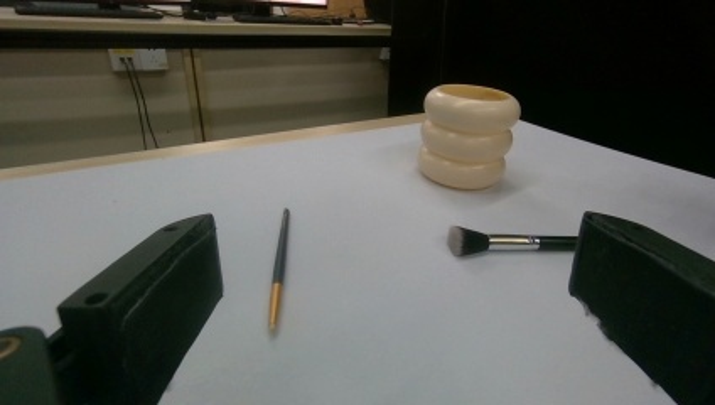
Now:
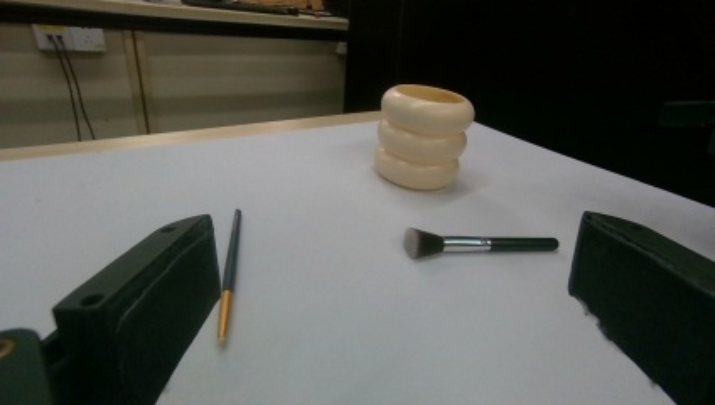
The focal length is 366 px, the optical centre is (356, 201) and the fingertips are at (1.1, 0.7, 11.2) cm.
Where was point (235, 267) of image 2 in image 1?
[284, 263]
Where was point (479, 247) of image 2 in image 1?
[527, 245]
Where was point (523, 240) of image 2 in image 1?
[574, 238]
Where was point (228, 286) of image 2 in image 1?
[277, 279]
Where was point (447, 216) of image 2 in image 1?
[494, 215]
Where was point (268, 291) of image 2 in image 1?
[315, 285]
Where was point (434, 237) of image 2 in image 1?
[479, 235]
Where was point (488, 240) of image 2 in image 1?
[536, 238]
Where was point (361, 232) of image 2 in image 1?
[405, 230]
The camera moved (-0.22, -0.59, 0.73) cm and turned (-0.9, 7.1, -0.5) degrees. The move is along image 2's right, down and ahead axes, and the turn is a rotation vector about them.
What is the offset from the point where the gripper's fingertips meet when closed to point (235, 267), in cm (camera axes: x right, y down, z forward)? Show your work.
Match in image 1: (284, 263)
Lens distortion: small
With the camera's turn undone = (284, 263) rotated by (0.9, -7.1, 0.5) degrees = (235, 258)
Parallax in y = 258 - 267 = -9 px, too small to triangulate
Estimated depth ~ 25.8 cm
Right of the camera = (x - centre x) * depth / focal length = (235 - 356) * 25.8 / 366 = -8.5 cm
Down from the camera = (y - centre y) * depth / focal length = (267 - 201) * 25.8 / 366 = 4.7 cm
From the fingertips = (right, down, depth) - fingertips = (-8.5, 4.7, 25.8) - (1.1, 0.7, 11.2) = (-9.6, 4.0, 14.6) cm
Would the fingertips close on that exact spot? no
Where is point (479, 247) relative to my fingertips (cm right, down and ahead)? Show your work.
Match in image 1: (527, 245)
Lens distortion: small
With the camera's turn undone = (527, 245) rotated by (0.9, -7.1, 0.5) degrees = (474, 238)
Parallax in y = 238 - 247 = -9 px, too small to triangulate
Estimated depth ~ 31.3 cm
Right of the camera = (x - centre x) * depth / focal length = (479 - 356) * 31.3 / 366 = 10.5 cm
Down from the camera = (y - centre y) * depth / focal length = (247 - 201) * 31.3 / 366 = 3.9 cm
From the fingertips = (right, down, depth) - fingertips = (10.5, 3.9, 31.3) - (1.1, 0.7, 11.2) = (9.4, 3.2, 20.1) cm
Would the fingertips close on that exact spot? no
